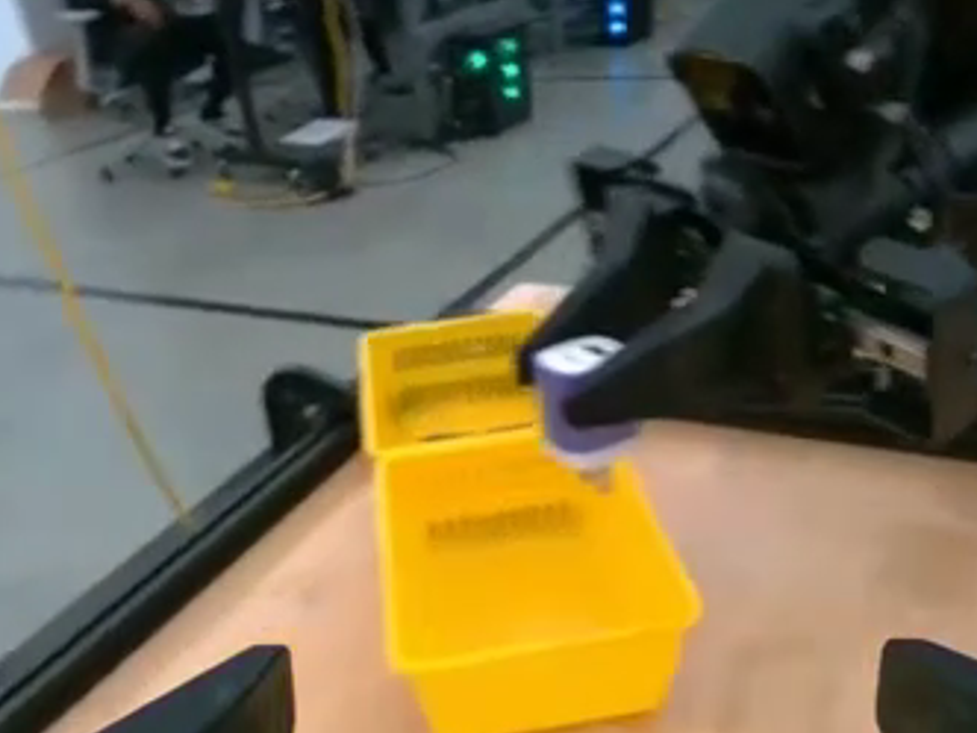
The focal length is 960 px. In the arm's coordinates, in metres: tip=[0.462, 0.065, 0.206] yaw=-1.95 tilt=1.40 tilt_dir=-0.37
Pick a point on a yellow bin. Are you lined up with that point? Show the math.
Yellow bin: at (519, 543)
Going straight down, the gripper lands: below the image
Gap right in the image: about -0.011 m
Gap up in the image: about 0.321 m
Image right, in the arm's axes = (cos(yaw), sin(yaw)) = (cos(-1.95), sin(-1.95)) = (-0.370, -0.929)
Image up, in the arm's axes = (-sin(yaw), cos(yaw)) = (0.929, -0.370)
Move = gap right * image right + gap up * image up = -0.011 * (-0.370, -0.929) + 0.321 * (0.929, -0.370) = (0.302, -0.109) m
New position = tip + move = (0.462, 0.065) + (0.302, -0.109) = (0.764, -0.044) m
Distance to move = sqrt(0.302^2 + (-0.109)^2) = 0.321 m
Lined up (within 0.02 m)? 0.321 >= 0.02, so no
